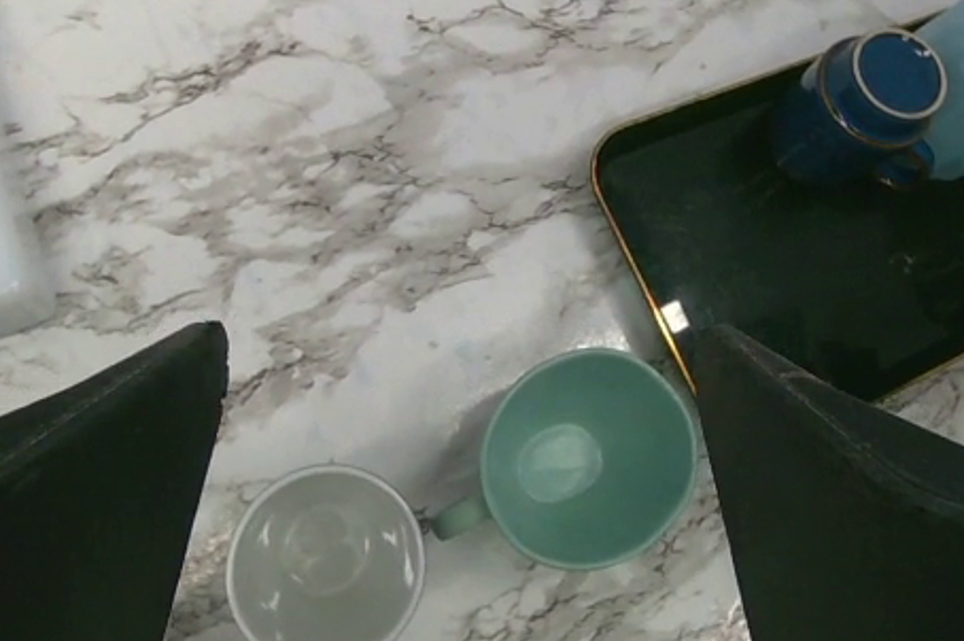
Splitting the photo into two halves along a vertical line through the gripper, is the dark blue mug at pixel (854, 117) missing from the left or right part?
Left

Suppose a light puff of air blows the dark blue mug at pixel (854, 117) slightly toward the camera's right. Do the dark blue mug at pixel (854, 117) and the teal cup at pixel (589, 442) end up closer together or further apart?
Further apart

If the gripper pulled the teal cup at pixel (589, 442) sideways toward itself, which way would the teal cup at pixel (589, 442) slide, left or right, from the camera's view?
Left

